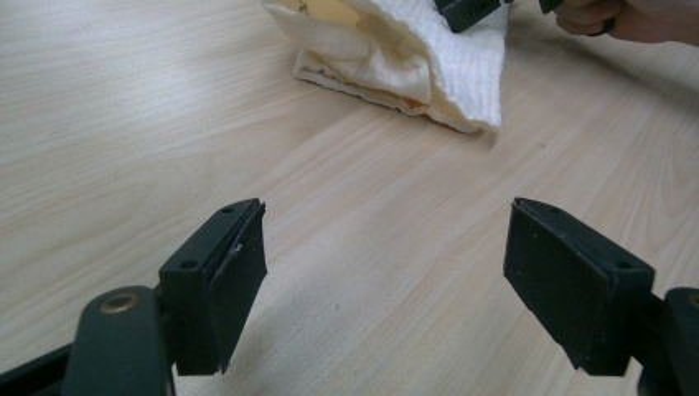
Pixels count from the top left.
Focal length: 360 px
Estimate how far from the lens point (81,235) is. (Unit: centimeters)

13.7 cm, roughly.

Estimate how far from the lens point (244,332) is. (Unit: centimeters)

12.7 cm, roughly.

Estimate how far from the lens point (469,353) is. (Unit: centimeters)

13.8 cm, roughly.

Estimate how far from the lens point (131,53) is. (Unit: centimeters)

20.6 cm, roughly.

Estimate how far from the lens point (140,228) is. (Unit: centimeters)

14.3 cm, roughly.

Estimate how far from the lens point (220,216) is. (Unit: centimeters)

8.5 cm, roughly.

